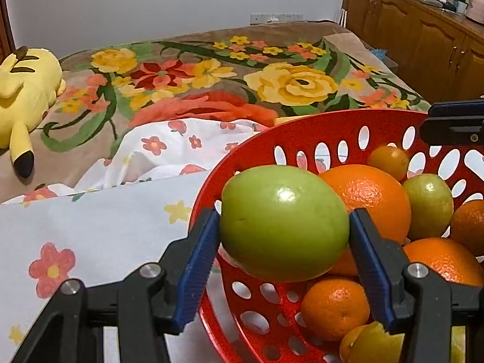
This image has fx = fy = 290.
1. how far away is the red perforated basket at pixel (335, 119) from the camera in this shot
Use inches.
9.0 inches
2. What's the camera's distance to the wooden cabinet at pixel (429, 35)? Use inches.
56.6 inches
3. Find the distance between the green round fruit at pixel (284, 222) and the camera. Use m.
0.102 metres
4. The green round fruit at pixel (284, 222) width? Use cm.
5.2 centimetres
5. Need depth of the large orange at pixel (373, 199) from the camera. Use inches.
6.7 inches
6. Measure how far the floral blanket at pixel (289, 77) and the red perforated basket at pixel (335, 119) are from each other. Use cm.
80.7 centimetres
